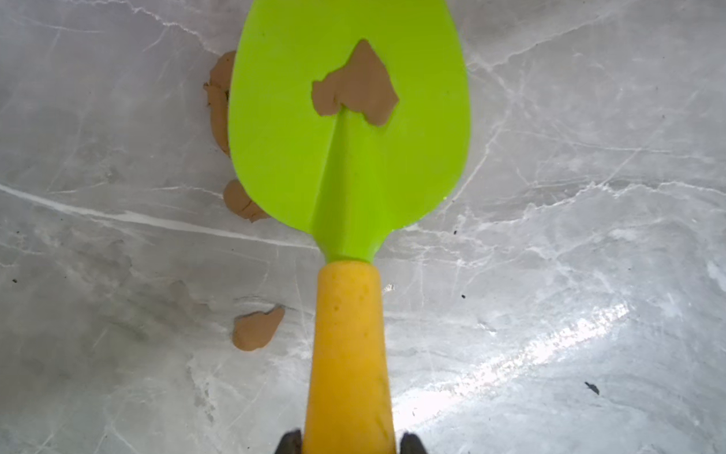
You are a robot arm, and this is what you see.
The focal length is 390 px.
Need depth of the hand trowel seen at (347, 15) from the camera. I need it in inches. 4.6 inches
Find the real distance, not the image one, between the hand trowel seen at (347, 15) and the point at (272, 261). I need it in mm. 132 millimetres
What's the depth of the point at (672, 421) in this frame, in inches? 8.4 inches
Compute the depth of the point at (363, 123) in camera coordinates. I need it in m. 0.116 metres
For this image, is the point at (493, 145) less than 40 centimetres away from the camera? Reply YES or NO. YES
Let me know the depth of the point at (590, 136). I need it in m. 0.216 metres
